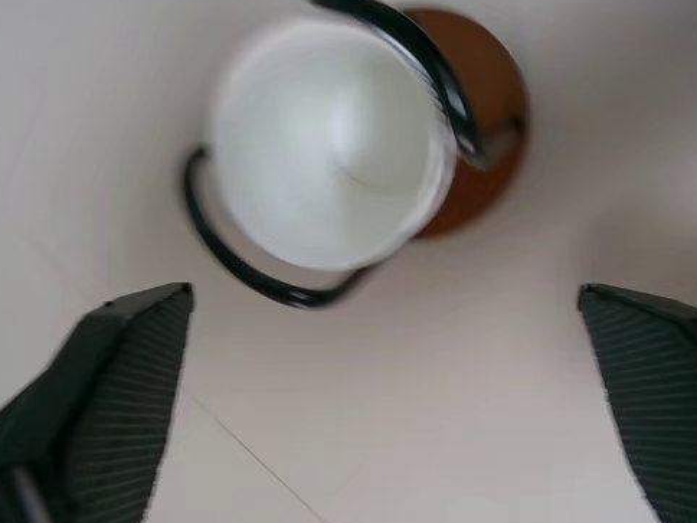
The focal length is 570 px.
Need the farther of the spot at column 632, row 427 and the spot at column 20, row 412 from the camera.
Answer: The spot at column 632, row 427
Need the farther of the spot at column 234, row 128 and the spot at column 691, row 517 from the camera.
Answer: The spot at column 234, row 128
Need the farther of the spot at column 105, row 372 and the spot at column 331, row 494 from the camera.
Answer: The spot at column 331, row 494
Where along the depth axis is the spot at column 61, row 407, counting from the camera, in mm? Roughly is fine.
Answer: 60 mm
